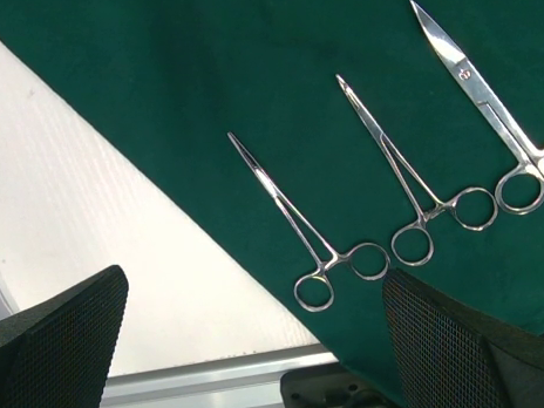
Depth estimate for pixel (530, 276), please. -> 28.1 centimeters
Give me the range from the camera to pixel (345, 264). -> 28.2 centimeters
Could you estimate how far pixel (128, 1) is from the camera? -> 22.5 centimeters
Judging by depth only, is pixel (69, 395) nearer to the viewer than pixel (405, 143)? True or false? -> true
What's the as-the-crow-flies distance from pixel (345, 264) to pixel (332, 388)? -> 10.1 centimeters
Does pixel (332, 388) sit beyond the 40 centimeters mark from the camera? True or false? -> false
